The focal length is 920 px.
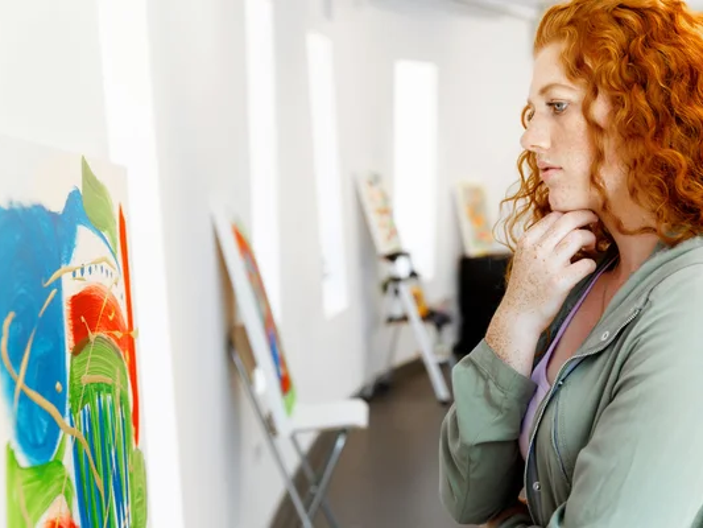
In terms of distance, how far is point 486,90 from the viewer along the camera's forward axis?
31.0ft

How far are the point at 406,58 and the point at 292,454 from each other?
4273mm

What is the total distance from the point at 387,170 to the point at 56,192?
21.5 feet

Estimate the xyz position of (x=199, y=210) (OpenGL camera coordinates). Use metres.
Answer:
(-0.50, 0.18, -3.07)

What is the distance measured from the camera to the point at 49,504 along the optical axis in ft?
4.05

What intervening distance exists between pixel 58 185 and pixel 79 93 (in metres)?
0.37

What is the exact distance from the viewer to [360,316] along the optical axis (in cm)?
710

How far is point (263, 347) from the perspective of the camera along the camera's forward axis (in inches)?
128

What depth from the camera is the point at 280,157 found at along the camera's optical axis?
4.81m

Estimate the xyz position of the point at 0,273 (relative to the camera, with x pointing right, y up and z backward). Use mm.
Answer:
(-420, -12, -1109)

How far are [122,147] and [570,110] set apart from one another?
3.66 ft

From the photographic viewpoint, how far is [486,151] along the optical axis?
957cm

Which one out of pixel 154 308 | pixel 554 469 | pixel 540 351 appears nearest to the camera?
pixel 554 469

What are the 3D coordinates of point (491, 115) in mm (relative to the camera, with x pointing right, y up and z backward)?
(1449, 1538, -9565)

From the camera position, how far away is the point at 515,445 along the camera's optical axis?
5.41 ft

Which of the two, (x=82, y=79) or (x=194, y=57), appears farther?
(x=194, y=57)

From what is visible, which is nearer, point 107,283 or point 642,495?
point 642,495

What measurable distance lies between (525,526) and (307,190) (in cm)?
404

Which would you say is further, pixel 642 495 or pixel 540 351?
pixel 540 351

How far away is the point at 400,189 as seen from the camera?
854 centimetres

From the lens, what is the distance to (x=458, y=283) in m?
9.29

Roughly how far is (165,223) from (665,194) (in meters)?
1.46

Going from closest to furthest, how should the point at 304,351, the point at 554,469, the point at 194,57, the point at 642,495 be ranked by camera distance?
1. the point at 642,495
2. the point at 554,469
3. the point at 194,57
4. the point at 304,351
